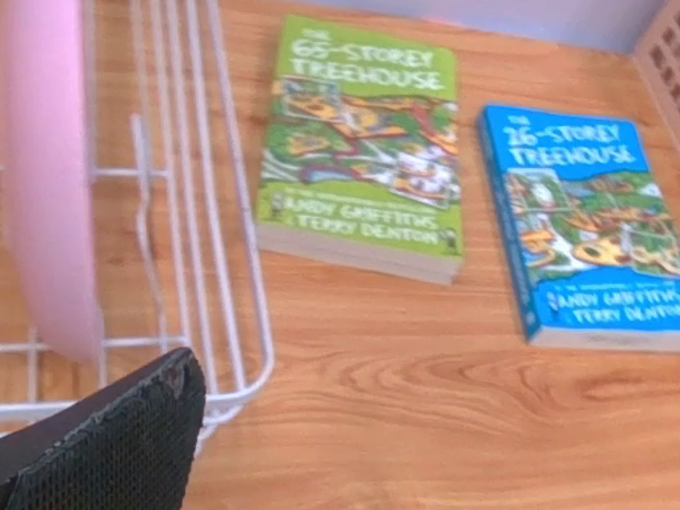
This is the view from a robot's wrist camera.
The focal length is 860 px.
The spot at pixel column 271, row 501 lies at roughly 0.44 m from the camera.
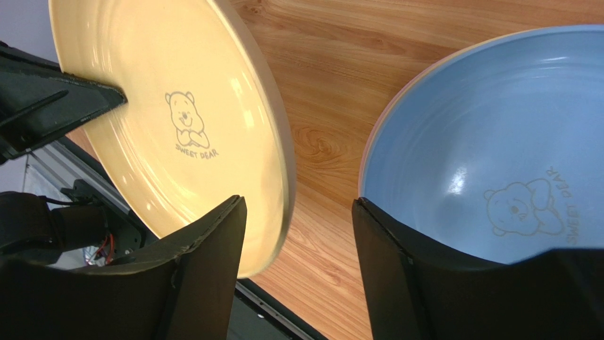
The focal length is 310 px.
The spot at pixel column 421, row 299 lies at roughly 0.06 m from the camera.
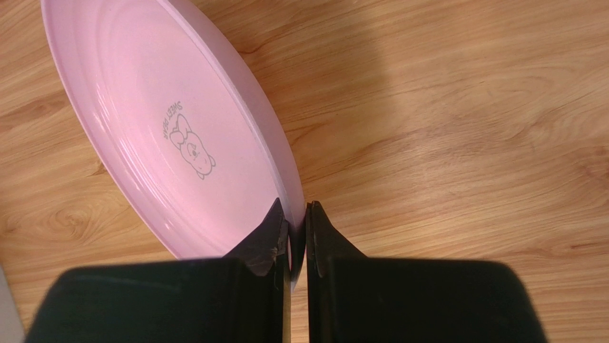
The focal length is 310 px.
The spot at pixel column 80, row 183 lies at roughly 0.26 m from the camera.
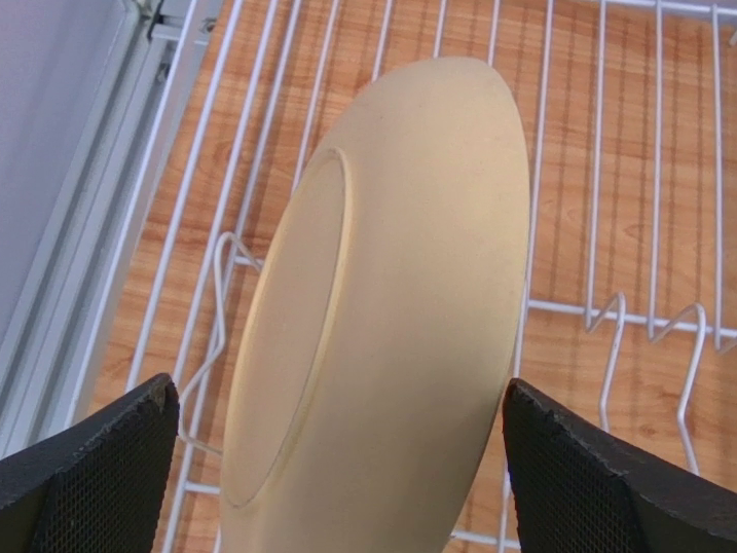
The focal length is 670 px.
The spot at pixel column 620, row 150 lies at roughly 0.38 m from the camera.
